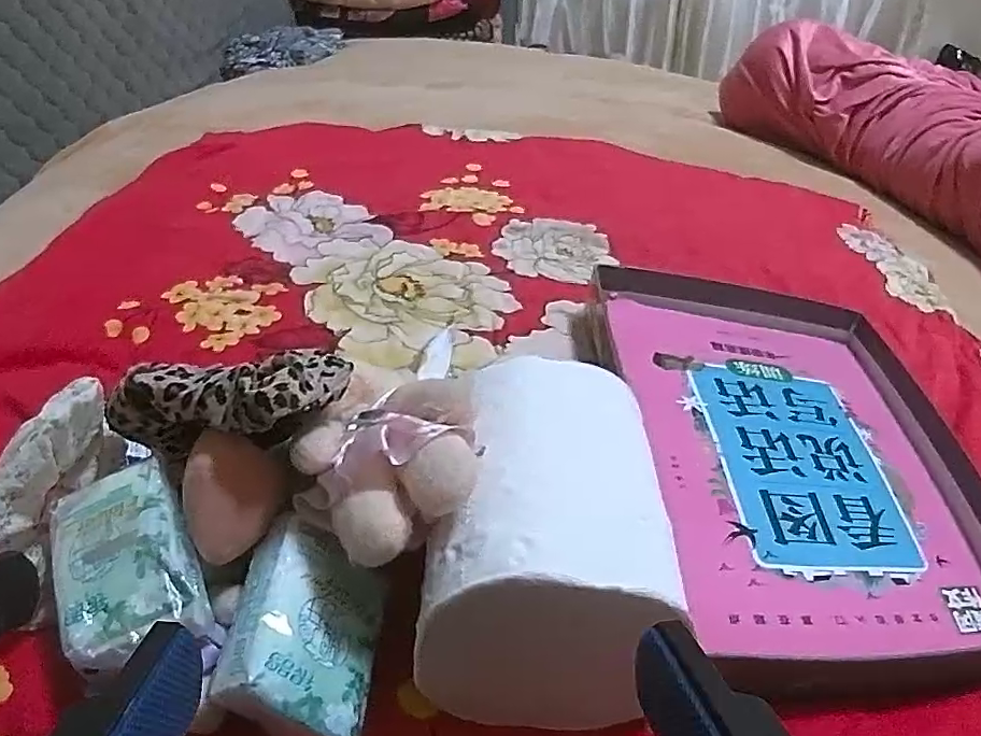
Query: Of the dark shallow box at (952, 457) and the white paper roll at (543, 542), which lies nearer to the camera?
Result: Closer: the white paper roll
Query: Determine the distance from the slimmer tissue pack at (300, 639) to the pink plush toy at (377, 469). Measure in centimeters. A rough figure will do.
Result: I get 6cm.
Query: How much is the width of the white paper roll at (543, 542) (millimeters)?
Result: 76mm
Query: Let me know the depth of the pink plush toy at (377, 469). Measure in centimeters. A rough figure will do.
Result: The pink plush toy at (377, 469) sits about 21cm away.
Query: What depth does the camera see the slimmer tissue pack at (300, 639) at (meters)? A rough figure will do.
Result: The camera is 0.20m from the slimmer tissue pack at (300, 639).
